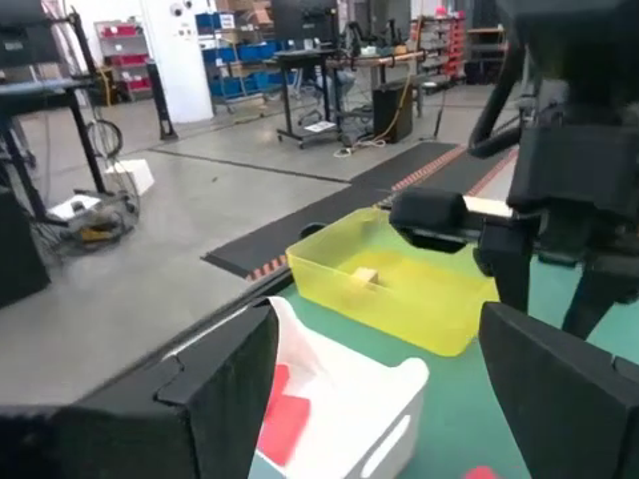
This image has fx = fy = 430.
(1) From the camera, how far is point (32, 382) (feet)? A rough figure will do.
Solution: 6 ft
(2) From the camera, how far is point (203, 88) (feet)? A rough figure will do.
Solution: 18 ft
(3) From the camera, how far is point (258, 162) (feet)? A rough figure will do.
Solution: 14 ft
